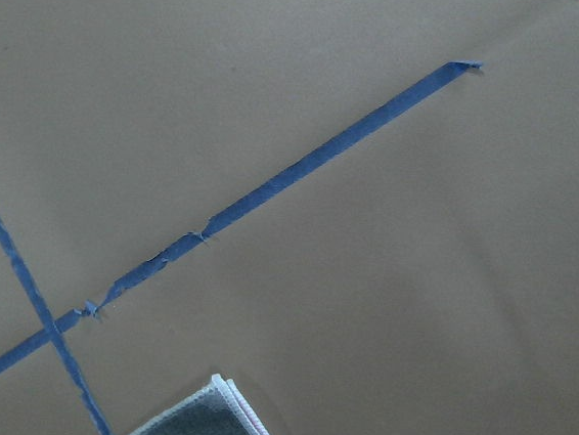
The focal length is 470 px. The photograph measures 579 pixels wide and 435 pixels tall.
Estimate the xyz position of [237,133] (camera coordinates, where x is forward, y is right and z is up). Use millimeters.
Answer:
(295, -32, 53)

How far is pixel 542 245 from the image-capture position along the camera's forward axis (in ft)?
0.84

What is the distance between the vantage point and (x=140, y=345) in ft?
1.03

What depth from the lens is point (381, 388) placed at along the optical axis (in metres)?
0.28

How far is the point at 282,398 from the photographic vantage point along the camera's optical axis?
29.2 centimetres

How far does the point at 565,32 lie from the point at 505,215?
102 mm

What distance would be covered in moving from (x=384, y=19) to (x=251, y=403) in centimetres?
24.5

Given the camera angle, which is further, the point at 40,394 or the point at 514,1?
the point at 40,394

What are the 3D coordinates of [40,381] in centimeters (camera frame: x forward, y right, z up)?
(33.3, -17.6, -11.6)

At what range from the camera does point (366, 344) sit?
0.28 metres

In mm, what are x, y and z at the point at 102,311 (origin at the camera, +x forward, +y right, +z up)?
(321, -127, -64)

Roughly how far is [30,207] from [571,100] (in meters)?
0.35

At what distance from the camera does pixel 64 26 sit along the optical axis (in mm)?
323

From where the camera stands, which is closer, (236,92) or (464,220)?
(464,220)

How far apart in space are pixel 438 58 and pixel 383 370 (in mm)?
182

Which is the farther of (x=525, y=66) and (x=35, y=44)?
(x=35, y=44)

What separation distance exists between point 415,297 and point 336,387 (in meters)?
0.07

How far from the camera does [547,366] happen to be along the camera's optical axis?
258 millimetres

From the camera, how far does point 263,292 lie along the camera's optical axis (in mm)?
294

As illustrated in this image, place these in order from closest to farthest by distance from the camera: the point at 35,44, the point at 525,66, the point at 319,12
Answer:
the point at 525,66 → the point at 319,12 → the point at 35,44

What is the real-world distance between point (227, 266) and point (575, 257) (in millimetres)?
198

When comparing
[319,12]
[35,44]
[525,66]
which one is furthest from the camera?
[35,44]

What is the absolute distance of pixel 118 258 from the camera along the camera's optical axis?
0.32 m
